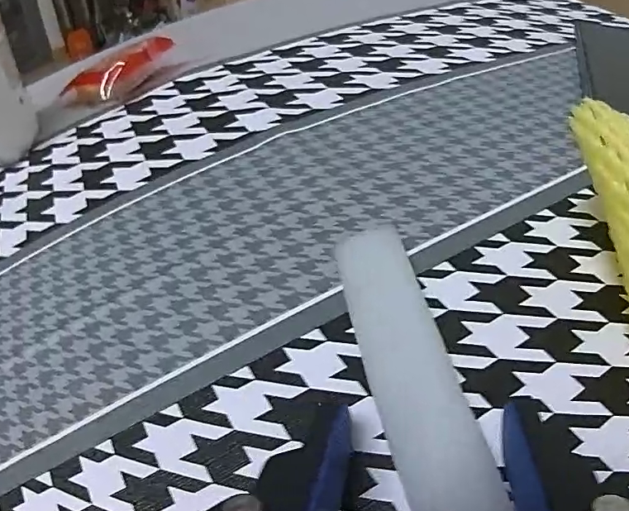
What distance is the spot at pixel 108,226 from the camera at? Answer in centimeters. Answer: 21.6 centimeters.
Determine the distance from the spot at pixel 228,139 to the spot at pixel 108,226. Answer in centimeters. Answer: 7.5 centimeters.
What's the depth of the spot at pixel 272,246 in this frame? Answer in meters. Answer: 0.186 meters.
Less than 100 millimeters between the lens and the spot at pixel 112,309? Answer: No.
